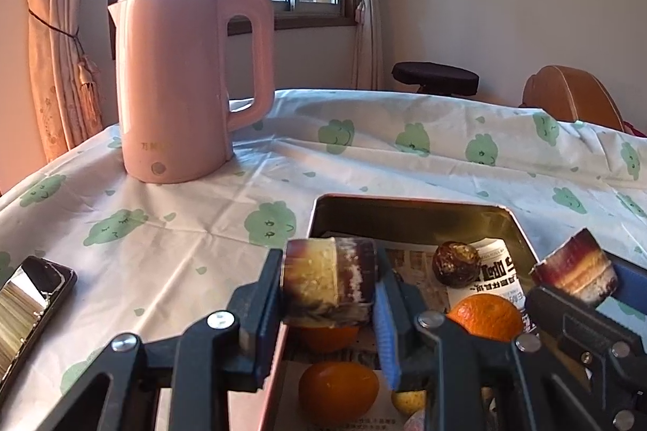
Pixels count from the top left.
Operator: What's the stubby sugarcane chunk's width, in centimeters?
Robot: 2.9
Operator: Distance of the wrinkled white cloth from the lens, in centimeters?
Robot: 39.2
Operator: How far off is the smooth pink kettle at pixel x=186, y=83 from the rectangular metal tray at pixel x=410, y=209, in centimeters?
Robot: 24.7
